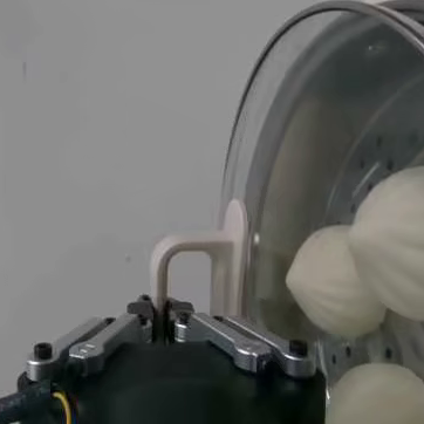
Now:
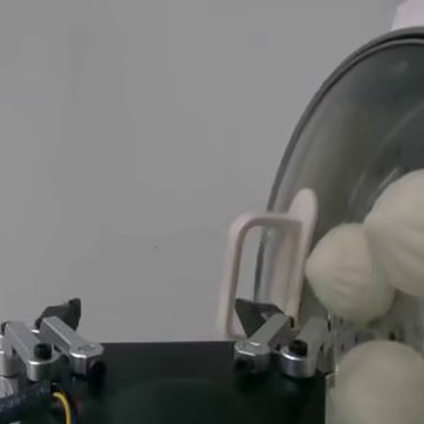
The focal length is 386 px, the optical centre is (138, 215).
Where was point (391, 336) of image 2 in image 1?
[387, 352]
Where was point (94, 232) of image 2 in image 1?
[62, 242]
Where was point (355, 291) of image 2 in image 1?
[342, 306]
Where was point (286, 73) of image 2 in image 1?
[256, 53]
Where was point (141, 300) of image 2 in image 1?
[119, 310]
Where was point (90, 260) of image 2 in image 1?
[61, 272]
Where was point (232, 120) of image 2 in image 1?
[202, 109]
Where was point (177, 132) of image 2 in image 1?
[143, 128]
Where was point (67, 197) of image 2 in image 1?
[30, 207]
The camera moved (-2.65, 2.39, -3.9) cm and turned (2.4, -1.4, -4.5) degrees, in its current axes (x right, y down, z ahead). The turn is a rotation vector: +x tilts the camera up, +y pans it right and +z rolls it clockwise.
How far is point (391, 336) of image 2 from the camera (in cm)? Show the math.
Same point in image 1: (387, 352)
Lens distortion: small
With the camera's turn undone = (387, 352) rotated by (-2.4, 1.4, 4.5) degrees = (392, 393)
Shift in y = 393 − 336 = 57 px
Pixels from centre = 393 − 215 = 178 px
Depth = (focal length × move down − pixels from centre × move ahead) / shift = (386 × 2.39 − 178 × (-3.9)) / 57 = (922.54 − (-694.2)) / 57 = 1616.74 / 57 = 28.4 cm
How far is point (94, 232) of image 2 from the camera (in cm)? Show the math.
Same point in image 1: (62, 242)
Lens distortion: small
With the camera's turn undone = (62, 242) rotated by (-2.4, 1.4, 4.5) degrees = (69, 252)
Shift in x = 69 − 94 = -25 px
Pixels from centre = 69 − 138 = -69 px
Depth = (focal length × move right − pixels from centre × move ahead) / shift = (386 × (-2.65) − (-69) × (-3.9)) / (-25) = (-1022.9 − 269.1) / (-25) = -1292 / (-25) = 51.7 cm
